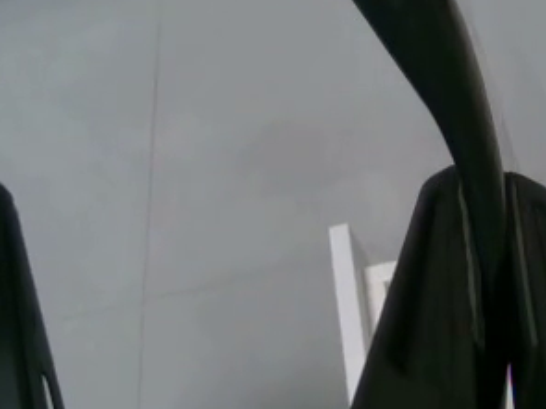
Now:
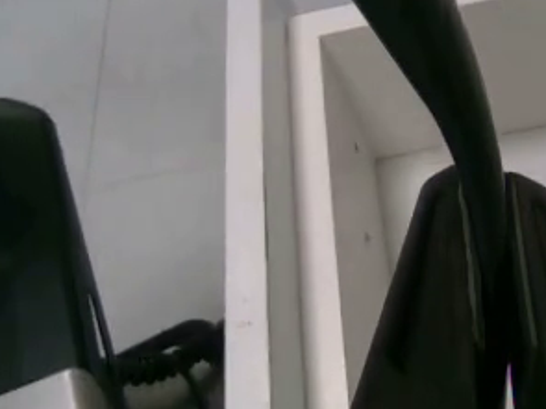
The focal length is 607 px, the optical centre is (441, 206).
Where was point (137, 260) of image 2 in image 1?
[199, 368]
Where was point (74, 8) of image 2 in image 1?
[126, 139]
